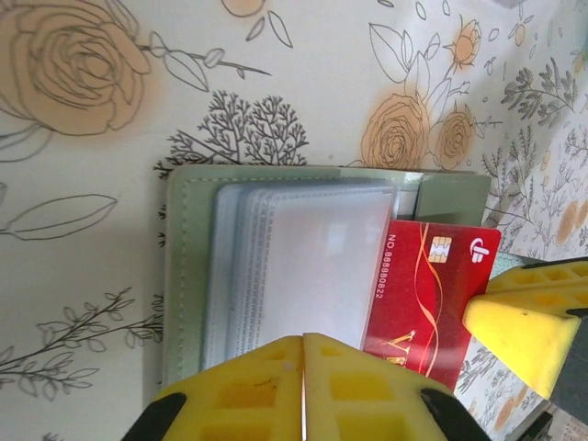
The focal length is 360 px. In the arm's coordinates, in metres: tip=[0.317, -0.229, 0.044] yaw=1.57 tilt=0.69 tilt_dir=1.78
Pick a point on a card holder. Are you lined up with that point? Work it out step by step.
Card holder: at (187, 276)
Where the gripper would land, going straight down: (270, 325)
Offset right in the image ≈ -0.019 m
Offset up in the image ≈ 0.018 m
Image right, in the arm's axes = (cos(yaw), sin(yaw)) = (cos(1.57), sin(1.57)) = (0.001, 1.000)
Image up, in the arm's axes = (-sin(yaw), cos(yaw)) = (-1.000, 0.001)
Move = offset right × image right + offset up × image up = -0.019 × (0.001, 1.000) + 0.018 × (-1.000, 0.001) = (-0.018, -0.019) m
New position = tip + move = (0.317, -0.229) + (-0.018, -0.019) = (0.299, -0.248) m
Length of the move = √((-0.018)² + (-0.019)²) = 0.026 m
Lined up (within 0.02 m)? 0.026 ≥ 0.02, so no
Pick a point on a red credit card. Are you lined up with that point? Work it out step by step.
Red credit card: at (427, 293)
Where the gripper would land, going straight down: (270, 325)
Offset right in the image ≈ 0.073 m
Offset up in the image ≈ -0.014 m (measured in the arm's xy plane; from this camera angle, the point appears above the landing spot)
Image right, in the arm's axes = (cos(yaw), sin(yaw)) = (cos(1.57), sin(1.57)) = (0.001, 1.000)
Image up, in the arm's axes = (-sin(yaw), cos(yaw)) = (-1.000, 0.001)
Move = offset right × image right + offset up × image up = 0.073 × (0.001, 1.000) + (-0.014) × (-1.000, 0.001) = (0.014, 0.073) m
New position = tip + move = (0.317, -0.229) + (0.014, 0.073) = (0.331, -0.156) m
Length of the move = √(0.014² + 0.073²) = 0.074 m
Lined up (within 0.02 m)? 0.074 ≥ 0.02, so no
